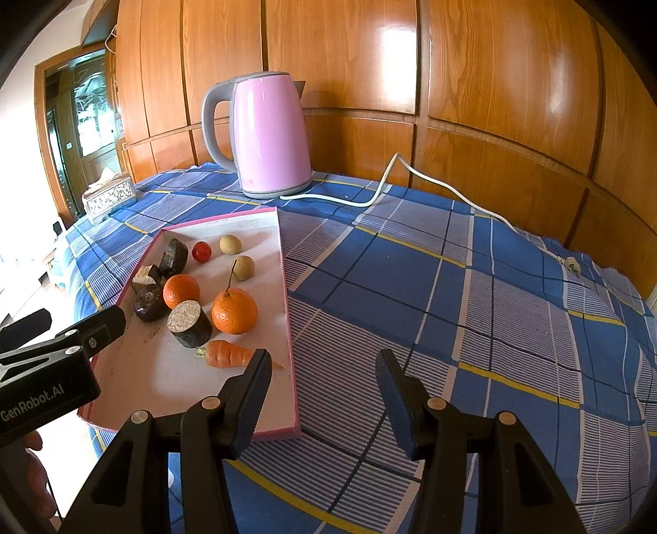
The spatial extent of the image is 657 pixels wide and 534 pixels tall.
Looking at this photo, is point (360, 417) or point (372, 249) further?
point (372, 249)

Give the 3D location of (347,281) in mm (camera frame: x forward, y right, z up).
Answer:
(271, 26, 6)

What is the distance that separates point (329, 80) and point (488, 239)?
457 millimetres

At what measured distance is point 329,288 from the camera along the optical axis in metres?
0.261

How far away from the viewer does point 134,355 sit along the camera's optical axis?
0.189m

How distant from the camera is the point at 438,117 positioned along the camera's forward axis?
1.209 ft

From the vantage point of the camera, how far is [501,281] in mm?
271

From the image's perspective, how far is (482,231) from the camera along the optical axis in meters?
0.352

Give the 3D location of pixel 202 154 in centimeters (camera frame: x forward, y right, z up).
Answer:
(73.7, -43.2, 47.1)

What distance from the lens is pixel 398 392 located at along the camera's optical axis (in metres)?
0.082

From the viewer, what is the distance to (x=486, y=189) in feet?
1.320

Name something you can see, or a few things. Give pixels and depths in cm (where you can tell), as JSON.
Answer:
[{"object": "pink kettle", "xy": [269, 136], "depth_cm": 37.1}, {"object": "pink-rimmed tray", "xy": [283, 288]}, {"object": "carrot", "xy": [227, 355], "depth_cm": 17.5}, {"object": "cut dark cylinder", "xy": [189, 323], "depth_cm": 18.6}]

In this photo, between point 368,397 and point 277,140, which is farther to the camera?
point 277,140

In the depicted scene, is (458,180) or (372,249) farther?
(458,180)

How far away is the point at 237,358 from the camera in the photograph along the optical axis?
0.580 feet

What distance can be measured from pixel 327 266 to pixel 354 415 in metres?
0.171

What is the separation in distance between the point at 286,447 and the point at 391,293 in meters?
0.180

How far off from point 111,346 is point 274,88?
0.438 meters
